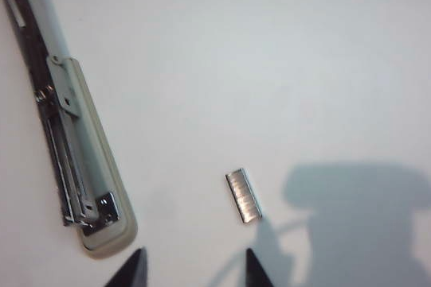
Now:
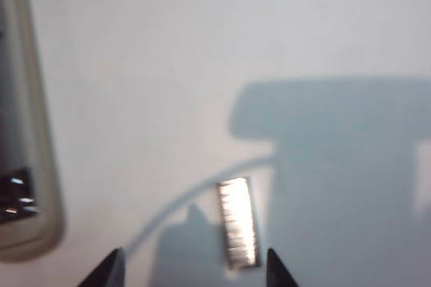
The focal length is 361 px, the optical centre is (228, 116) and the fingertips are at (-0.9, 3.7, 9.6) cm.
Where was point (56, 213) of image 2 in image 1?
[130, 215]
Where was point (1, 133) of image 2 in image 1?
[90, 174]
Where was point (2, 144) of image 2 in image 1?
[92, 181]
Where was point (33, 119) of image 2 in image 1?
[107, 163]
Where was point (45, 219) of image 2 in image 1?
[125, 220]
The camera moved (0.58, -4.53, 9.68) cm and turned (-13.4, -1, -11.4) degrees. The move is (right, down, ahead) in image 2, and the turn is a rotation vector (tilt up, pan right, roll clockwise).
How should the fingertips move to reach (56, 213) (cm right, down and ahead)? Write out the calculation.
In image 1: (130, 215)
Lens distortion: small
Without the rotation = (130, 215) rotated by (13.4, 1, 11.4) degrees = (131, 109)
Parallax in y = 109 − 213 = -104 px
Pixels from centre = 109 − 116 = -7 px
Depth = (focal length × move down − pixels from centre × move ahead) / parallax = (361 × (-4.53) − (-7) × 9.68) / (-104) = (-1635.33 − (-67.76)) / (-104) = -1567.57 / (-104) = 15.1 cm
Right of the camera = (x − centre x) × depth / focal length = (56 − 228) × 15.1 / 361 = -7.2 cm
Down from the camera = (y − centre y) × depth / focal length = (213 − 116) × 15.1 / 361 = 4.1 cm
From the fingertips = (right, down, depth) − fingertips = (-7.2, 4.1, 15.1) − (-0.9, 3.7, 9.6) = (-6.3, 0.4, 5.5) cm
Between the fingers? no
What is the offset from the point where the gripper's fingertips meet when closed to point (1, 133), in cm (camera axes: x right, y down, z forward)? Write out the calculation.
In image 1: (90, 174)
Lens distortion: small
Without the rotation = (90, 174) rotated by (13.4, 1, 11.4) degrees = (97, 62)
Parallax in x = 97 − 1 = 96 px
Pixels from centre = 97 − 228 = -131 px
Depth = (focal length × move right − pixels from centre × move ahead) / parallax = (361 × 0.58 − (-131) × 9.68) / 96 = (209.38 − (-1268.08)) / 96 = 1477.46 / 96 = 15.4 cm
Right of the camera = (x − centre x) × depth / focal length = (1 − 228) × 15.4 / 361 = -9.7 cm
Down from the camera = (y − centre y) × depth / focal length = (133 − 116) × 15.4 / 361 = 0.7 cm
From the fingertips = (right, down, depth) − fingertips = (-9.7, 0.7, 15.4) − (-0.9, 3.7, 9.6) = (-8.8, -3.0, 5.8) cm
Between the fingers? no
